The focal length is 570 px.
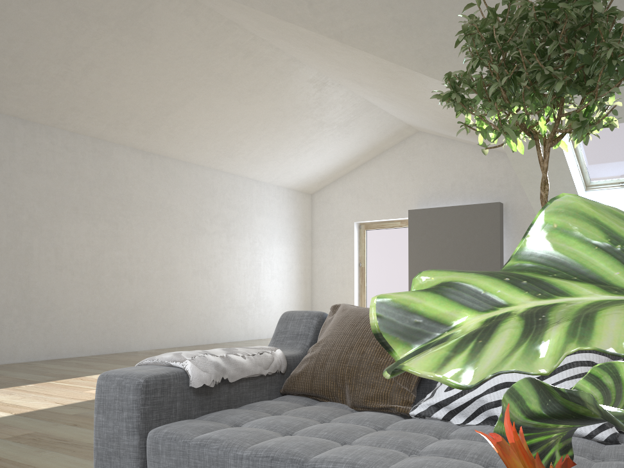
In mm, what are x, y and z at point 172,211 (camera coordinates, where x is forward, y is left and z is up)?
(8554, 2031, 317)

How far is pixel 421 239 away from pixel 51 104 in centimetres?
578

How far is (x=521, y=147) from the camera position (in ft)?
7.76

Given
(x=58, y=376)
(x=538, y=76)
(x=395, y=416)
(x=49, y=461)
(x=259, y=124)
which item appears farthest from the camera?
(x=259, y=124)

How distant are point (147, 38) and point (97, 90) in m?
0.99

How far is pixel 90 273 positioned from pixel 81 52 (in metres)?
2.69

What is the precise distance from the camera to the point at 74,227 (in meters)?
7.28

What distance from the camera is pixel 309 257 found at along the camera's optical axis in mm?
11256

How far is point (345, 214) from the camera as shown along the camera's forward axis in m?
11.0

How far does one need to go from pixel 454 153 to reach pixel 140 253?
5.37 metres

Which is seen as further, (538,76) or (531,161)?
(531,161)

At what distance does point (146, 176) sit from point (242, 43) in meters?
2.51

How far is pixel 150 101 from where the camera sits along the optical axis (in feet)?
23.8

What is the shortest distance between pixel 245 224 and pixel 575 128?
808 cm

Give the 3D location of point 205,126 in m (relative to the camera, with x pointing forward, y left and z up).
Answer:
(8.11, 1.46, 1.46)

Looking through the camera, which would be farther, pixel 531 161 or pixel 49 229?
pixel 49 229

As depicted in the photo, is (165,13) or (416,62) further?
(165,13)

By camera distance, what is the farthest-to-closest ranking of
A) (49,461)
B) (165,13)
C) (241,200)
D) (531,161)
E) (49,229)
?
(241,200) → (49,229) → (531,161) → (165,13) → (49,461)

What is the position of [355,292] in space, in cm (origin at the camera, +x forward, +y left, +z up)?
(1074, -83, -111)

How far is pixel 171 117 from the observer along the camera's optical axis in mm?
7672

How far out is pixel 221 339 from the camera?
30.1ft

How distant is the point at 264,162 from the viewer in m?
9.61

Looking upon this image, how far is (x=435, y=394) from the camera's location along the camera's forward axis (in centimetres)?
151
